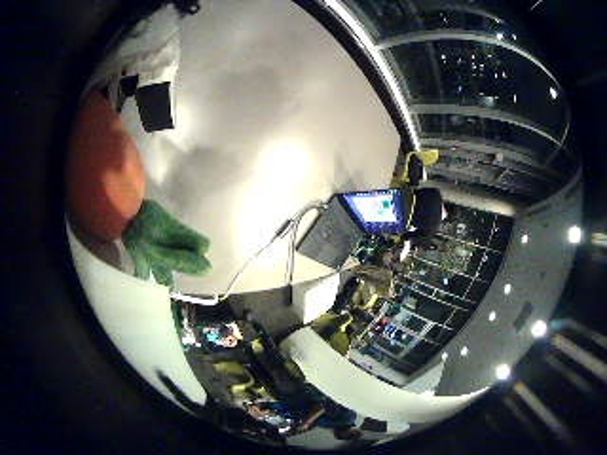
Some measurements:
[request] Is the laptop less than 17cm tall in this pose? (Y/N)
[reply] N
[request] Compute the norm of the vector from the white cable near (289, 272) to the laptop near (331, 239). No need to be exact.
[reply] 21cm
